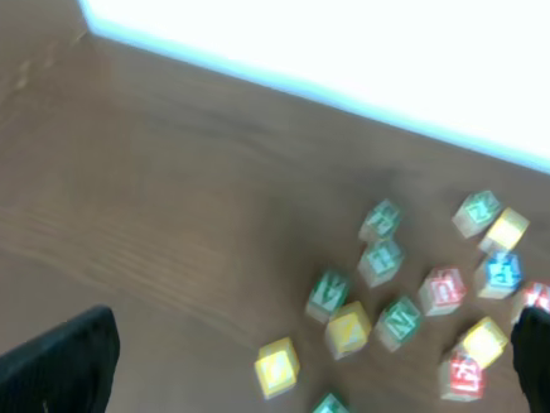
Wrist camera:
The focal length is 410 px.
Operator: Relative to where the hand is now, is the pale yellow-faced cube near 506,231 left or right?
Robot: right
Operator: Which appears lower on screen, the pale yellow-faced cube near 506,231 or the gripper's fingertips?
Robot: the gripper's fingertips
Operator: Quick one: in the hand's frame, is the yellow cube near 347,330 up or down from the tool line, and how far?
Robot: 222 mm down
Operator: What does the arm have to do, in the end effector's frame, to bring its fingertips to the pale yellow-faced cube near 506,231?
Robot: 223 mm right, then 182 mm down, then 329 mm forward
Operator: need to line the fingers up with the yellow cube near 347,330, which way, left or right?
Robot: right
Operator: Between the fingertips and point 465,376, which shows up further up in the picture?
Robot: the fingertips
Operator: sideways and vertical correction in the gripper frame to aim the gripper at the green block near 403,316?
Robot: 89 mm right, then 219 mm down
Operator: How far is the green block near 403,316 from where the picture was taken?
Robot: 402 mm
